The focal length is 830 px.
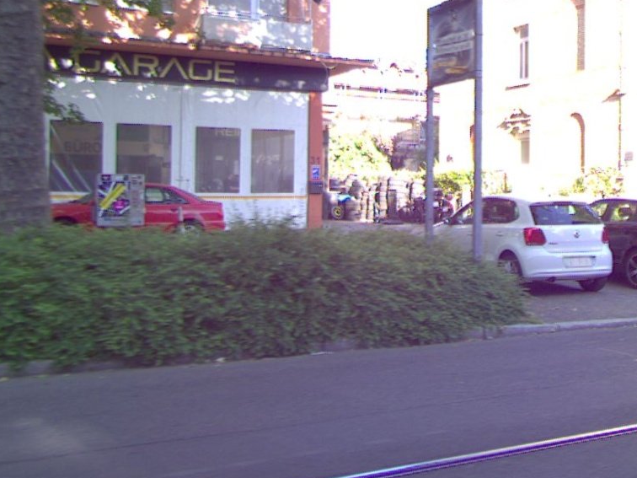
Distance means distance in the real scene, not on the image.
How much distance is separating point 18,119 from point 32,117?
19 centimetres

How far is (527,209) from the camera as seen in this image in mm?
11758

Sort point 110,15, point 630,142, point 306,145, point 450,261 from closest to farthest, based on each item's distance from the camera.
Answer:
1. point 450,261
2. point 110,15
3. point 306,145
4. point 630,142

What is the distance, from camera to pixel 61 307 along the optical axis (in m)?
7.91

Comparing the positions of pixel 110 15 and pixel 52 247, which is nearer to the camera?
pixel 52 247

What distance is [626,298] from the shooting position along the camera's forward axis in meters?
11.1

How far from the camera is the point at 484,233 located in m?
12.5

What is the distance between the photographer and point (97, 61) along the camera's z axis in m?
21.1

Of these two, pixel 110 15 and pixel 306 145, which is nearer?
pixel 110 15

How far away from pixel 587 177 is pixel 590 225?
1305 cm

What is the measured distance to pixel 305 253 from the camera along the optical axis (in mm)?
8981

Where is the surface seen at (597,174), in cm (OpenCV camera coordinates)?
(828, -178, 2366)

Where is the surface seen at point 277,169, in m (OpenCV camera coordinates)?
(-1.17, -2.04, 25.82)

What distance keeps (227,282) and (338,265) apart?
1224mm

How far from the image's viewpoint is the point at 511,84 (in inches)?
1315

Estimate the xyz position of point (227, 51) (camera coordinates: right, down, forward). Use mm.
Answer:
(-2327, -4712, 21983)

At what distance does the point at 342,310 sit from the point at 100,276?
2.38 metres

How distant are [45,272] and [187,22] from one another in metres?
14.7

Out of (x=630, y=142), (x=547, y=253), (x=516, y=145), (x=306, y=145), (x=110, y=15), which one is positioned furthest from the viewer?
(x=516, y=145)

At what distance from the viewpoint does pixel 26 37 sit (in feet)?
30.2

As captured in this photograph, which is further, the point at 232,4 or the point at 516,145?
the point at 516,145

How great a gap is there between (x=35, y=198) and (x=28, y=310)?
6.18 feet

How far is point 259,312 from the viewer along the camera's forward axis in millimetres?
8504
